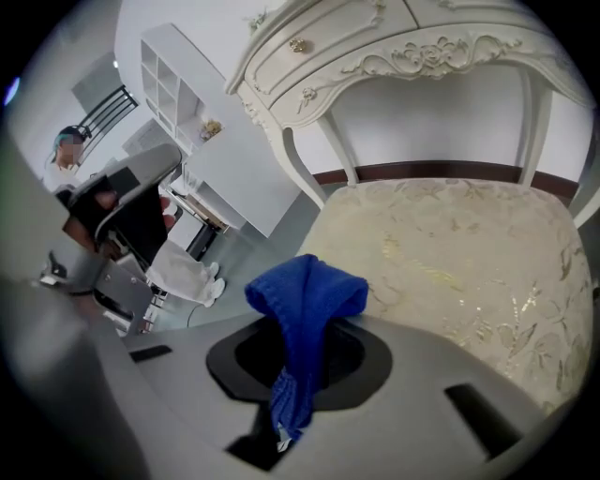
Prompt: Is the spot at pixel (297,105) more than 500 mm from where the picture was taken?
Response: no

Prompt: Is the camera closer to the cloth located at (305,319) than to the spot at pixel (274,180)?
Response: yes

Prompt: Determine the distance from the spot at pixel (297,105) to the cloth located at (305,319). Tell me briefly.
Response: About 404 mm.

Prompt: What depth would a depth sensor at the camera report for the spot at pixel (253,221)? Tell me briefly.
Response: That's 965 mm.

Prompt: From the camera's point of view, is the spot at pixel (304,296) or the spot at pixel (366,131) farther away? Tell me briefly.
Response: The spot at pixel (366,131) sits farther back.

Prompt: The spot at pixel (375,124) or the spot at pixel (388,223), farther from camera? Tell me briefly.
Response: the spot at pixel (375,124)

